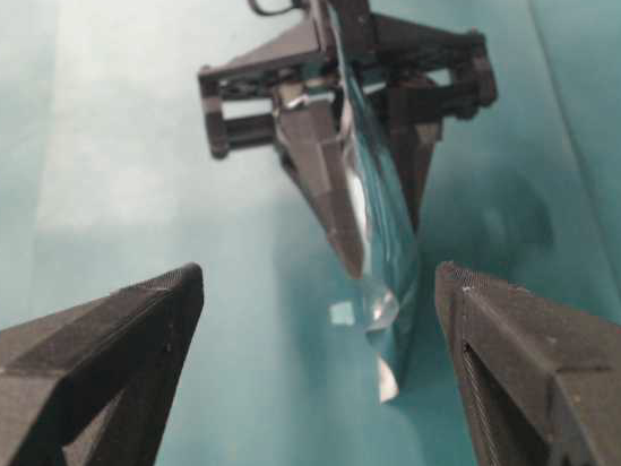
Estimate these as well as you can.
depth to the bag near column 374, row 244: 300 millimeters
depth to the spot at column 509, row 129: 475 millimeters
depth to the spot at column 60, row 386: 93 millimeters
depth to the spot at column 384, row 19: 369 millimeters
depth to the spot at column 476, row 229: 442 millimeters
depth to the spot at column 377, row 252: 301 millimeters
